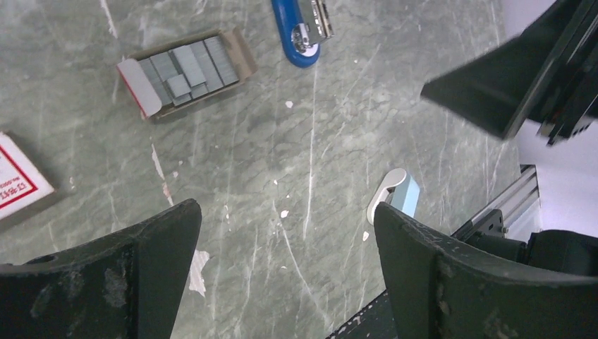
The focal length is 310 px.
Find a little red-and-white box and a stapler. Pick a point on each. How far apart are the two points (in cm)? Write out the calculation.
Little red-and-white box: pixel (25, 187), depth ~ 15.4 cm
Stapler: pixel (302, 14), depth ~ 25.0 cm
Difference in the image plane ~ 19.9 cm
Depth difference = 25.0 - 15.4 = 9.6 cm
Distance = sqrt(difference in the image plane**2 + depth difference**2) = sqrt(19.9**2 + 9.6**2) = 22.1 cm
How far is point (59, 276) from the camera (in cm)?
6.1
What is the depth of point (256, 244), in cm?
24.9
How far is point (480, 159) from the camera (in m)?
0.473
